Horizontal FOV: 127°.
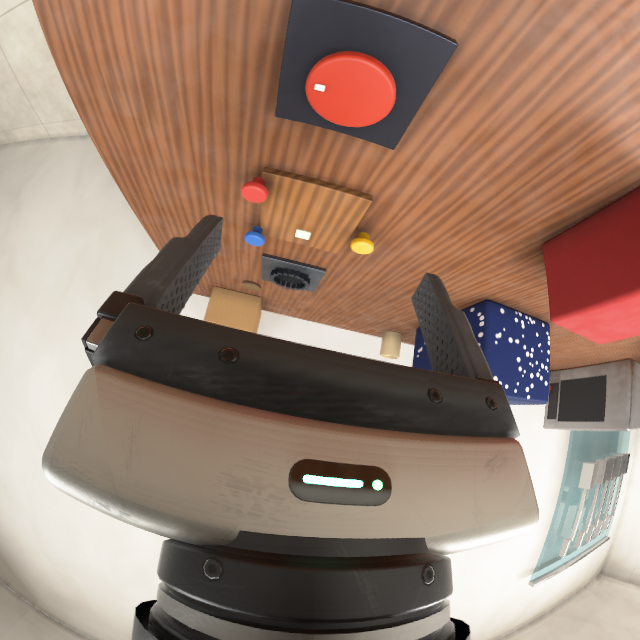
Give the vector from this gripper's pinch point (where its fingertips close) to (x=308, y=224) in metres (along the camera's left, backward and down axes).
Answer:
(0.020, -0.289, -0.118)

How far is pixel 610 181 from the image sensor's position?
0.606ft

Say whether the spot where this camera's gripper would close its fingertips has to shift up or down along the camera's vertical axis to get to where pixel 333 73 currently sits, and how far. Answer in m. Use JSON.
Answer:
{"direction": "up", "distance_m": 0.151}

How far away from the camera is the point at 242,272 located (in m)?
0.720

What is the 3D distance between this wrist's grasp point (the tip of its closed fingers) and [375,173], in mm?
232

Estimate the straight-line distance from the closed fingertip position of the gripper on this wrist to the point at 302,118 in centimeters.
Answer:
19.4

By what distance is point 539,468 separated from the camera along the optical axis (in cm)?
124.6

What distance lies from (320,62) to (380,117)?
0.068m

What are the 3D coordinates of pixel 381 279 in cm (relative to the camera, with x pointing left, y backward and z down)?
(-13.3, -61.0, -8.7)

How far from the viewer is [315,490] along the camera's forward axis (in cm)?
4.2

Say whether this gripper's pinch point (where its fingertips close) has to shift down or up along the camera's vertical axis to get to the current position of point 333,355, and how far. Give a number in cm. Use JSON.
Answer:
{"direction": "down", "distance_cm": 4.1}

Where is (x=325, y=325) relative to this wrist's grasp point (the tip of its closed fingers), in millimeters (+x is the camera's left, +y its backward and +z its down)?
(-20, -1029, 55)

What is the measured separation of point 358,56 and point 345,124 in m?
0.068

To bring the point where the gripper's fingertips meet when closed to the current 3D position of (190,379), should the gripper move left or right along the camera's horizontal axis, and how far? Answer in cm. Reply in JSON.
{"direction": "left", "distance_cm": 2.8}

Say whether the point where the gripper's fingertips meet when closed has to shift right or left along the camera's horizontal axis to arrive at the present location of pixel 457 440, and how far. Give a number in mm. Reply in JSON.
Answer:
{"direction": "right", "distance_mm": 30}

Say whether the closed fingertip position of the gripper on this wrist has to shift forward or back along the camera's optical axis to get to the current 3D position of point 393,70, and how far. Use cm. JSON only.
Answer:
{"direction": "forward", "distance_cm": 2.1}

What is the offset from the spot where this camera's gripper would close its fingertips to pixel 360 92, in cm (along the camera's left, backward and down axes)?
(-2.9, -2.4, -14.3)

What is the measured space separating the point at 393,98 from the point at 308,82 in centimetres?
6.7

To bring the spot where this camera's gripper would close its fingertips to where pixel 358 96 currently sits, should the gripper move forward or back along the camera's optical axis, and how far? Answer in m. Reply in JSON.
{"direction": "forward", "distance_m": 0.028}

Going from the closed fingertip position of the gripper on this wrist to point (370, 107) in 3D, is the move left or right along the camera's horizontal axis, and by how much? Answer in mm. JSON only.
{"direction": "right", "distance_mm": 38}
